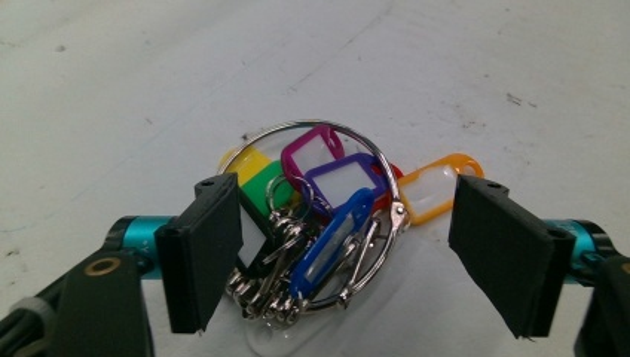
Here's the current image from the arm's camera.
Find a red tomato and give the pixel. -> Red tomato not visible.
Is the camera more than 6.7 cm away from the orange tag located at column 434, row 188? -> Yes.
